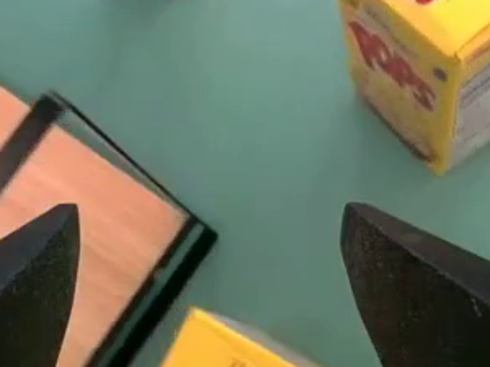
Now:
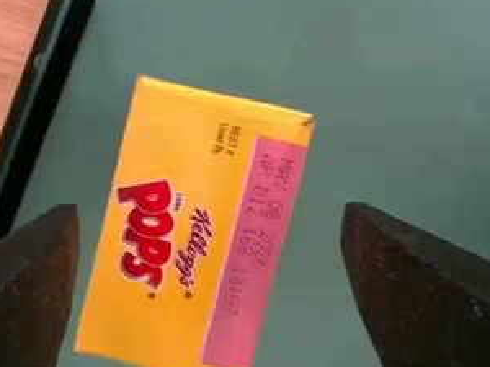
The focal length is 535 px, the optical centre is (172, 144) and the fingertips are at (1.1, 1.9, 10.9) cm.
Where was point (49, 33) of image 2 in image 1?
[172, 255]
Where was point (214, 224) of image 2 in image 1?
out of view
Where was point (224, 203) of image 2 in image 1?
out of view
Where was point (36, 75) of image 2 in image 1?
[155, 284]
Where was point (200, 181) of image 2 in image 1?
out of view
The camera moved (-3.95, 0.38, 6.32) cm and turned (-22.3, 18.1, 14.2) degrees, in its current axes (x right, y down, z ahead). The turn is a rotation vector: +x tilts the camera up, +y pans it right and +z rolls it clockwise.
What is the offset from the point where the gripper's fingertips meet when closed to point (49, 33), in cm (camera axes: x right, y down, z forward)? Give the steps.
Same point in image 1: (172, 255)
Lens distortion: small
With the camera's turn undone = (172, 255) rotated by (22.3, -18.1, -14.2) degrees = (-1, 63)
Parallax in x = -1 - 49 = -50 px
Pixels from centre = -1 - 172 = -173 px
Depth = (focal length * move right - pixels from centre * move ahead) / parallax = (535 * (-3.95) - (-173) * 6.32) / (-50) = (-2113.25 - (-1093.36)) / (-50) = -1019.89 / (-50) = 20.4 cm
Right of the camera = (x - centre x) * depth / focal length = (49 - 172) * 20.4 / 535 = -4.7 cm
Down from the camera = (y - centre y) * depth / focal length = (33 - 144) * 20.4 / 535 = -4.2 cm
Offset = (right, down, depth) - fingertips = (-4.7, -4.2, 20.4) - (1.1, 1.9, 10.9) = (-5.8, -6.1, 9.5) cm
If I closed now, would that point be between the fingertips? no
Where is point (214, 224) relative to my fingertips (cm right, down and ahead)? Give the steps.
Same point in image 1: out of view, so can't triangulate
Estimated depth: about 12.1 cm
Right of the camera = (x - centre x) * depth / focal length = (214 - 172) * 12.1 / 535 = 0.9 cm
Down from the camera = (y - centre y) * depth / focal length = (224 - 144) * 12.1 / 535 = 1.8 cm
Offset = (right, down, depth) - fingertips = (0.9, 1.8, 12.1) - (1.1, 1.9, 10.9) = (-0.2, -0.1, 1.2) cm
If I closed now, would that point be between the fingertips? maybe
